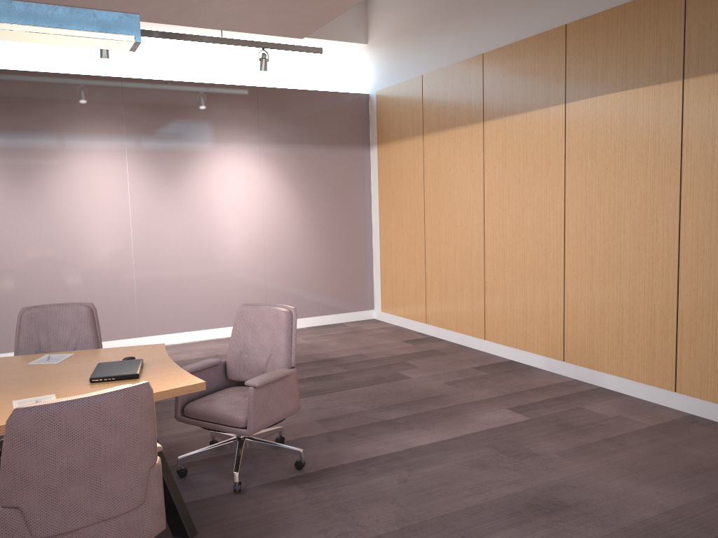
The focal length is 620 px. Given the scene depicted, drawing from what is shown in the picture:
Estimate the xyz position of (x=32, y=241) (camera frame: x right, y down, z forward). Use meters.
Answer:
(-3.44, -0.29, 6.56)

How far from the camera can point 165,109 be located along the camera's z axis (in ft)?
23.2

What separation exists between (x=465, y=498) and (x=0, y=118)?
5.88 metres

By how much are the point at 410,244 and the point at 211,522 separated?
16.3 ft

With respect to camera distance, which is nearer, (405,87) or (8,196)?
(8,196)

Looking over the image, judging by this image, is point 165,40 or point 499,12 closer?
point 499,12

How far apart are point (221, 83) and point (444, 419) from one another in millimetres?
5185

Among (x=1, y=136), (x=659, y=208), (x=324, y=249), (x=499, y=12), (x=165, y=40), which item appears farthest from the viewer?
(x=324, y=249)

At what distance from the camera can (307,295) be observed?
8090 millimetres

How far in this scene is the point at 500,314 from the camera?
20.5 ft

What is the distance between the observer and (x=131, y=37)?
3.05 meters

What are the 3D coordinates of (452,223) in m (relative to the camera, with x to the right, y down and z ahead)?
(1.03, -0.51, 6.85)

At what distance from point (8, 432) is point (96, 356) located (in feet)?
5.12

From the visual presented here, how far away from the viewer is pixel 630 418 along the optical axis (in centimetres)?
444

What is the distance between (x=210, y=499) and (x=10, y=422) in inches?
62.7

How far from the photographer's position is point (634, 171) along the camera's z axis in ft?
15.6

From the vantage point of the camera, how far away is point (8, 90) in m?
6.35

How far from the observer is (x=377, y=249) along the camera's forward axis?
838cm

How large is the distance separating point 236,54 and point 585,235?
16.0ft

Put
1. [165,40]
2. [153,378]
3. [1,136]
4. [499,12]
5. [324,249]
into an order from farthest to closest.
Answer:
[324,249] > [165,40] > [1,136] > [499,12] > [153,378]

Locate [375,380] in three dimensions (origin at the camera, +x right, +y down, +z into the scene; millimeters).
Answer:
(148, 999, 5589)

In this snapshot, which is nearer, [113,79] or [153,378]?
[153,378]

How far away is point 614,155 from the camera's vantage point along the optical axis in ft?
16.1
